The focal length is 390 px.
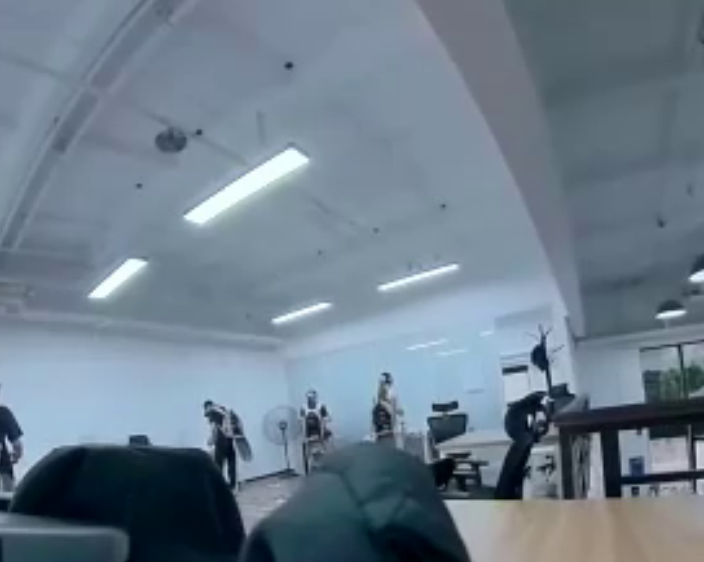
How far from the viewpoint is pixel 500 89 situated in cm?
141.1

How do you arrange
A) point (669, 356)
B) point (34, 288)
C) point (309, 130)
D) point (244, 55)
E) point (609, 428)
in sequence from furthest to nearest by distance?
point (669, 356), point (34, 288), point (309, 130), point (244, 55), point (609, 428)

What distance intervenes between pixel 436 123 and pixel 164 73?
2.43m

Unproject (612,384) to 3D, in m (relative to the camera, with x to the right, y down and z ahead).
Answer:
(5.130, 1.777, 6.566)

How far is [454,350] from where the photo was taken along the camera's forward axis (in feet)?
19.62

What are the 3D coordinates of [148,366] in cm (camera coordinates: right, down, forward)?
(-328.6, 122.5, 585.7)

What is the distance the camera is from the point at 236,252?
5921mm

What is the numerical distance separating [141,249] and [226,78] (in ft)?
10.36

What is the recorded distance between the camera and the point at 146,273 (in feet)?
19.47

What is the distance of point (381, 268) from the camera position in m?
6.59

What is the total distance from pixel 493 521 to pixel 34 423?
594.6 cm

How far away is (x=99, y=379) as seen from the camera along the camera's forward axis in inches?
205.42

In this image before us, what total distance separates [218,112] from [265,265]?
10.655ft

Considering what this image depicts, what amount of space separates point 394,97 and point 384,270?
3.40 m

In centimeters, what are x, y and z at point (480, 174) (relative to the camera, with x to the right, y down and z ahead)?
(150.9, -132.3, 471.0)

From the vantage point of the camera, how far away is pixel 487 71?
52.17 inches

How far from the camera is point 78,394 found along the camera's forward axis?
16.126 feet

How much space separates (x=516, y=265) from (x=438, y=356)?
1.92 metres

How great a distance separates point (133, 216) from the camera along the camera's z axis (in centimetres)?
460.8

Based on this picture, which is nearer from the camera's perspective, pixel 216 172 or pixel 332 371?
pixel 216 172

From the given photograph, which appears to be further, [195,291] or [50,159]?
[195,291]

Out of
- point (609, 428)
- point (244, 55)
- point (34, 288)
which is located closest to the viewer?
point (609, 428)

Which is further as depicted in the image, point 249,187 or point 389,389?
point 389,389
